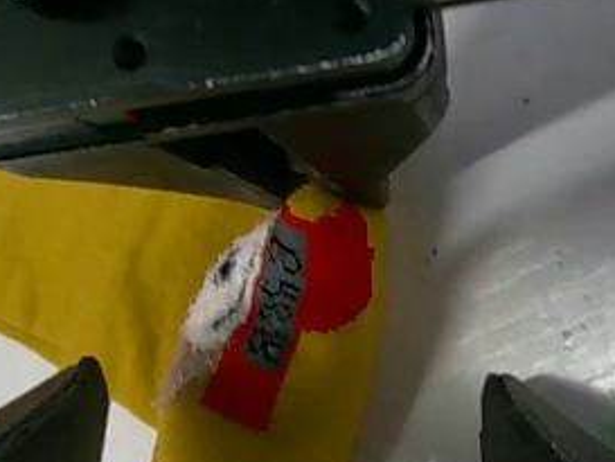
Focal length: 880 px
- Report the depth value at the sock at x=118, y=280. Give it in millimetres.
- About 214 millimetres.
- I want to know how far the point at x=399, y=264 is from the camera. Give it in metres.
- About 0.174 metres.
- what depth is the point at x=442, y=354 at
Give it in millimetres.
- About 164 millimetres.
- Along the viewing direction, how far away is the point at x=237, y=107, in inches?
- About 3.5 inches.
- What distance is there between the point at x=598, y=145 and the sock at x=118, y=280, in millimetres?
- About 118 millimetres.
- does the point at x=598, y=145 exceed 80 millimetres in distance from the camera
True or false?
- True.
